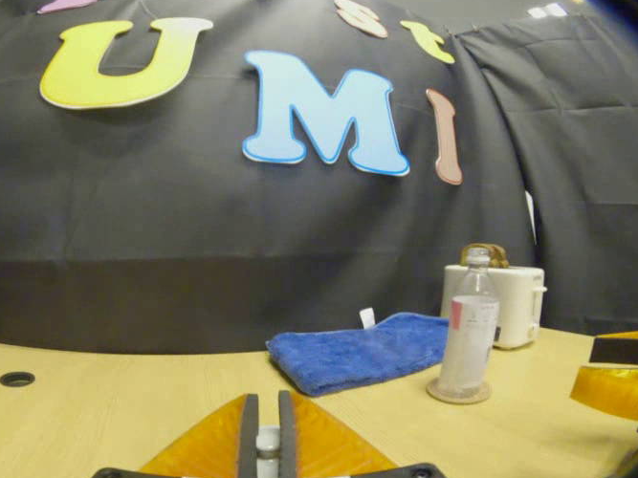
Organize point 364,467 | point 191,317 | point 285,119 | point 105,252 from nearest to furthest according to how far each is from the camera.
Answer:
1. point 364,467
2. point 105,252
3. point 191,317
4. point 285,119

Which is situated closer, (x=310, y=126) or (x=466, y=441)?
(x=466, y=441)

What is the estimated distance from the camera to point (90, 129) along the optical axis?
1.322 ft

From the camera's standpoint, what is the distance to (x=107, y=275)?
40.7 cm

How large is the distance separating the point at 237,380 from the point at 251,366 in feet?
0.19

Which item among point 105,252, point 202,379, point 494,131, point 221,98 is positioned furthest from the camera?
point 494,131

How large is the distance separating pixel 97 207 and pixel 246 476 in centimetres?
50.8

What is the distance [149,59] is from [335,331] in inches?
29.00

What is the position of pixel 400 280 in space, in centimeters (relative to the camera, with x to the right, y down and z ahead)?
(18.6, 10.3, 67.0)

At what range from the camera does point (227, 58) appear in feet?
1.77

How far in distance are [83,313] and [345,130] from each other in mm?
657

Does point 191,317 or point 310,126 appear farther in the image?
point 310,126

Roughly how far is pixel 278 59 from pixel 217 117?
245mm

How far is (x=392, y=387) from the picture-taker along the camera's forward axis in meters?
0.38

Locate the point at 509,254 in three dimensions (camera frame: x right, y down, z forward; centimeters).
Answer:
(65.3, 4.4, 89.4)

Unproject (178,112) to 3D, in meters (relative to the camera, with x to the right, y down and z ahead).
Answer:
(-0.249, -0.278, 0.484)

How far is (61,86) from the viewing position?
0.36 metres

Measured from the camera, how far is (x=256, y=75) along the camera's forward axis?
1.847 ft

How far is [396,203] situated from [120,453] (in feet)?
2.27

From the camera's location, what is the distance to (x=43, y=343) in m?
0.34

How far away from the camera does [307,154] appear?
59.1 cm

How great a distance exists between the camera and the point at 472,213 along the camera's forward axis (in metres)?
0.81
